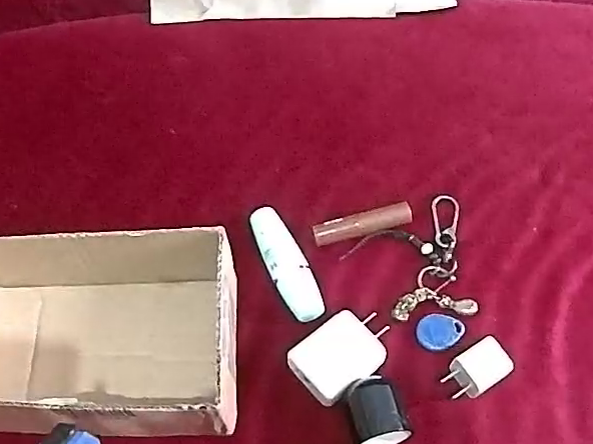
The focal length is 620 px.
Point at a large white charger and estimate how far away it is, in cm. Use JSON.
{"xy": [337, 355], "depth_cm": 38.8}
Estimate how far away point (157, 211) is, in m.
0.458
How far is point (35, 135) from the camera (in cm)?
49.2
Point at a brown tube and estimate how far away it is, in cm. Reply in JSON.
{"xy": [361, 222], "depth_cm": 44.6}
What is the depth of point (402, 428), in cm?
36.1
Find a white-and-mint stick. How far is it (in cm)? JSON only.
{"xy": [285, 262], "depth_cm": 42.1}
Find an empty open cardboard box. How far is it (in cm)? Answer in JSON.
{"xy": [83, 331], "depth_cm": 40.4}
